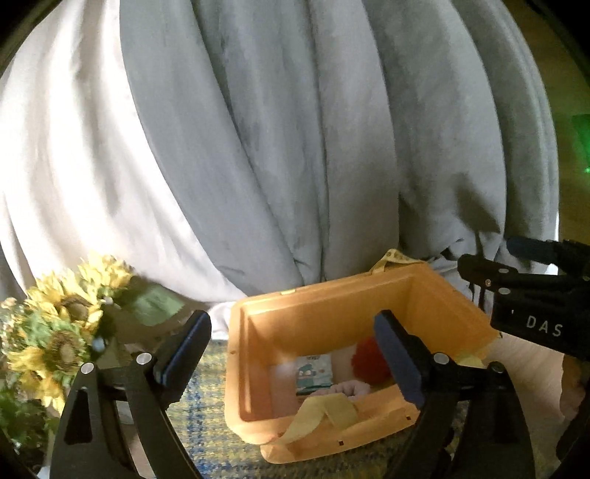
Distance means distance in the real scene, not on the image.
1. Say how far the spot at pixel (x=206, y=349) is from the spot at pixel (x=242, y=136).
34.8 cm.
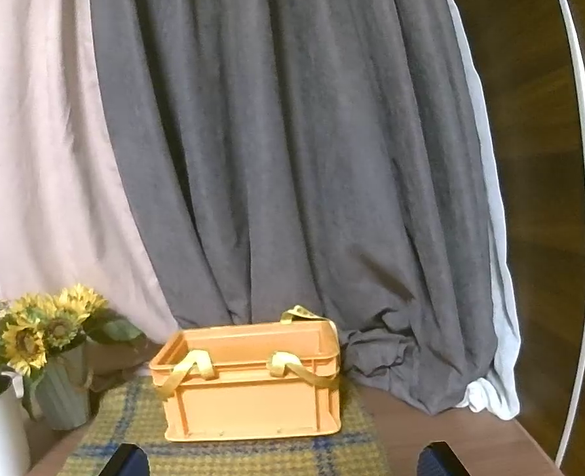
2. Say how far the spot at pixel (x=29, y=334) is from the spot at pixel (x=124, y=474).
61.9 cm.
